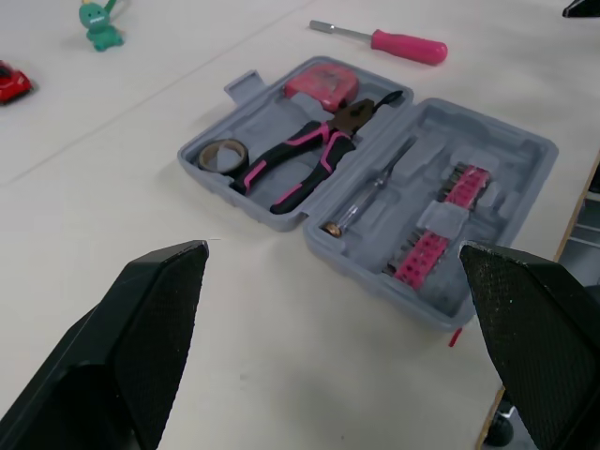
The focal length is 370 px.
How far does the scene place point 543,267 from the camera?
74mm

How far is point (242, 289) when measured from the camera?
0.249m

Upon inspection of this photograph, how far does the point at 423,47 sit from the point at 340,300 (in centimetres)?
31.6

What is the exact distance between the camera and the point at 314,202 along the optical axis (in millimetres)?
272

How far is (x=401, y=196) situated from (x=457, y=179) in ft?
0.154

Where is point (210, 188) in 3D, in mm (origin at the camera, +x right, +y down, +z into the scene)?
(-72, -30, 295)

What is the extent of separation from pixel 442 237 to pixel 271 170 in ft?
0.465

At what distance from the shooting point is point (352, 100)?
361mm

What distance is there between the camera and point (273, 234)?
0.275 metres

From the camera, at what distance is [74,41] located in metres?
0.465

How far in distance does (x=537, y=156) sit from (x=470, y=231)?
10.7cm

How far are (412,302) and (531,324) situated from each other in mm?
152

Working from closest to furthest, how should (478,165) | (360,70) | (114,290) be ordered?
(114,290) → (478,165) → (360,70)

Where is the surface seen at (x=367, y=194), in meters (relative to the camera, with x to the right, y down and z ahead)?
(0.051, -0.024, 0.282)

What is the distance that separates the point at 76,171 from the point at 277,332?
0.233m

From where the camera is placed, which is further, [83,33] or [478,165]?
[83,33]

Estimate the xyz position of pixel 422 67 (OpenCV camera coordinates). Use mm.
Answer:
(136, -178, 412)

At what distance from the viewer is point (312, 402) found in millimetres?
207

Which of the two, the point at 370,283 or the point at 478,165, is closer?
the point at 370,283

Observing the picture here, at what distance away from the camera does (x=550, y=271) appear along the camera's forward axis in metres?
0.073

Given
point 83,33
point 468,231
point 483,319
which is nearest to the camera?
point 483,319

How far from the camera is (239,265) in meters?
0.259

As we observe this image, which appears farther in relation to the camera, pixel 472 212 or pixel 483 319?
pixel 472 212
